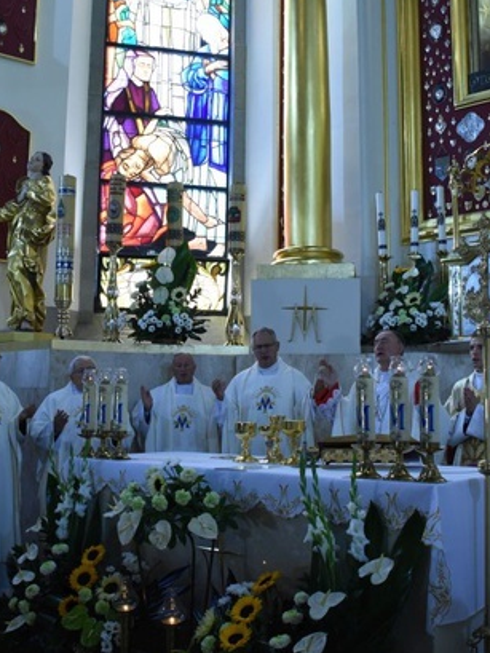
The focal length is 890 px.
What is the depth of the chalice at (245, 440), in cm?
497.7
